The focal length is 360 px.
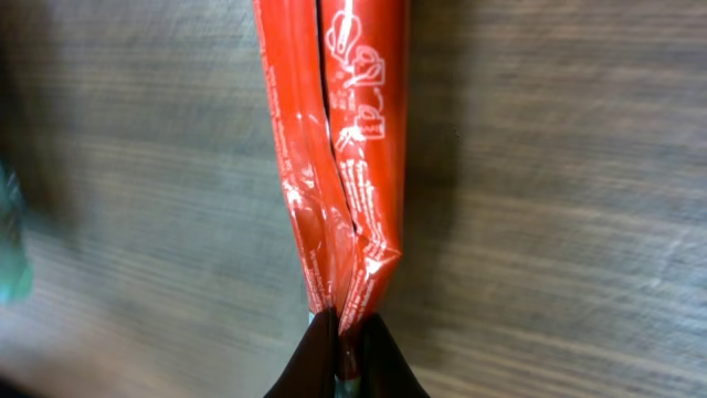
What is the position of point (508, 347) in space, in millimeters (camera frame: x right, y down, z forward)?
(39, 37, 88)

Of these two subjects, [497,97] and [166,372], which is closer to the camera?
[497,97]

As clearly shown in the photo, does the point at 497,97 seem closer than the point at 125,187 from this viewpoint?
Yes

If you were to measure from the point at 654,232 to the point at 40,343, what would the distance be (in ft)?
1.049

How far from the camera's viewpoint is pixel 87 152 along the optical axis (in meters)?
0.111

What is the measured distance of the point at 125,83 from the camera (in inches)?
3.58

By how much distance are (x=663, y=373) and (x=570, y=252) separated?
36 millimetres

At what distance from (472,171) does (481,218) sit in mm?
11

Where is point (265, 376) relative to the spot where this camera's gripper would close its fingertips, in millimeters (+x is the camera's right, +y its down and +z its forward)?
(-33, 36, 47)

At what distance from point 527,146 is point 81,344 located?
251 mm

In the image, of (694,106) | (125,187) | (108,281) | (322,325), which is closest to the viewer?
(694,106)

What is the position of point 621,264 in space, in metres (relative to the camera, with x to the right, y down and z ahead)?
(0.052, 0.013, 0.068)

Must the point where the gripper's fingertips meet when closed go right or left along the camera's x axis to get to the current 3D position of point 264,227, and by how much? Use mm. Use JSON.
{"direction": "left", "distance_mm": 23}

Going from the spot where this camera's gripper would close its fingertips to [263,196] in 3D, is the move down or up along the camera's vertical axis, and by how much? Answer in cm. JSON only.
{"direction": "up", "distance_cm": 3.5}

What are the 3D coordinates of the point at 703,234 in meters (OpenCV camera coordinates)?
(0.060, 0.006, 0.060)

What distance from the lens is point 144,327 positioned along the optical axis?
0.526ft

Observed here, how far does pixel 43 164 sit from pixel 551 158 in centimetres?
15.5

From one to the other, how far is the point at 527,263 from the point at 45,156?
150mm

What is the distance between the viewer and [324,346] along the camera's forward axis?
73mm

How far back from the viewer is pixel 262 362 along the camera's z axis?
0.449 feet

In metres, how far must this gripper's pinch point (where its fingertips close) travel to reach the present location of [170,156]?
0.068

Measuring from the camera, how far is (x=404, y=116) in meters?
0.064

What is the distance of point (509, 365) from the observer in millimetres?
91

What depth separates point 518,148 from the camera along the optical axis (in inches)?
2.53

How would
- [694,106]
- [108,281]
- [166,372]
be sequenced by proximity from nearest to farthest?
[694,106] < [108,281] < [166,372]

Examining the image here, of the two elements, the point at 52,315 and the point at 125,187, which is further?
the point at 52,315

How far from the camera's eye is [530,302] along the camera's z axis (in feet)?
0.260
